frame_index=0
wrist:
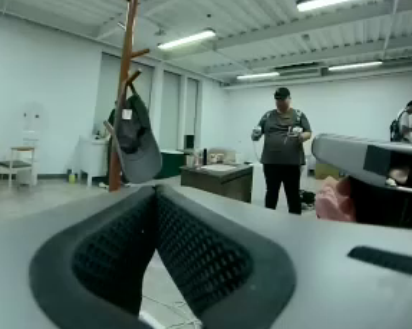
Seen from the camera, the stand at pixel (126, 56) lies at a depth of 78 centimetres.
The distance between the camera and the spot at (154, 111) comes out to 658 centimetres.
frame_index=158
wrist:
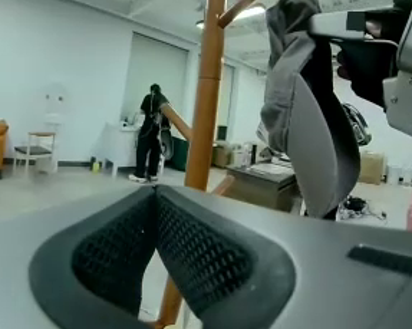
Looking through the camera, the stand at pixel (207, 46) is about 35 centimetres away.
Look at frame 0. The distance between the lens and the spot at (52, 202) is 341 centimetres.
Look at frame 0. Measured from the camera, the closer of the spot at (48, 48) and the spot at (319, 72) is the spot at (48, 48).
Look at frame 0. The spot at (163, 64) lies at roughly 638 centimetres from the camera.
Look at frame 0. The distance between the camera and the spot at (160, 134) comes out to 706 centimetres.
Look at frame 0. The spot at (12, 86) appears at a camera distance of 321 centimetres.
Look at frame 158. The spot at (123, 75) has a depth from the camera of 451 centimetres.
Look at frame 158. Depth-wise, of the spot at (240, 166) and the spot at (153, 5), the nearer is the spot at (240, 166).
